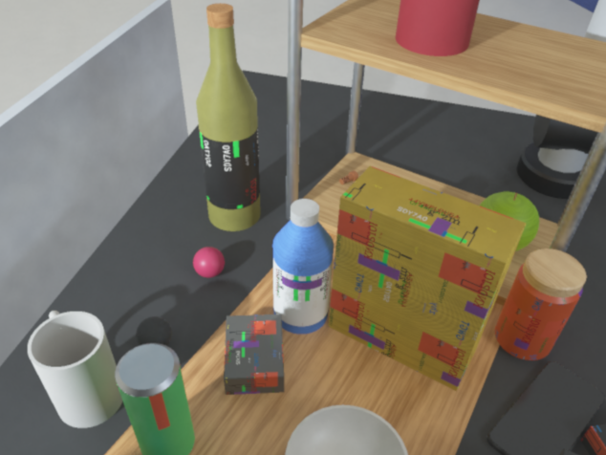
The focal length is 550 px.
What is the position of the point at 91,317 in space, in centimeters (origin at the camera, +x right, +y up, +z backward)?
(-20.7, -8.8, -54.1)

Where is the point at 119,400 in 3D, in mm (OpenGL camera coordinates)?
(-192, -182, -580)

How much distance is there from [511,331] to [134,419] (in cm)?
41.0

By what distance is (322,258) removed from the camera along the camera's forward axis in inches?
23.11

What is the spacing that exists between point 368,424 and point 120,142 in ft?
2.433

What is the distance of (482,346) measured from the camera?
653mm

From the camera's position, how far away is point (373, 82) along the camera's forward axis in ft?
8.758

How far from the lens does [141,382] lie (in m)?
0.452

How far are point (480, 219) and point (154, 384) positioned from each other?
0.323 metres

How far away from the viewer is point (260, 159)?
3.054ft

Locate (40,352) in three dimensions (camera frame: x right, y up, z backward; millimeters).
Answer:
(-254, -121, -536)

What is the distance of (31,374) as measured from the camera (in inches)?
23.98

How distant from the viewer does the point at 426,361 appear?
0.605 m

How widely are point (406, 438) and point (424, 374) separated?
0.081 metres

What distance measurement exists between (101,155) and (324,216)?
1.496ft

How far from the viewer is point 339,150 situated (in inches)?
37.67

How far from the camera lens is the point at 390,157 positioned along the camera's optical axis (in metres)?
0.946
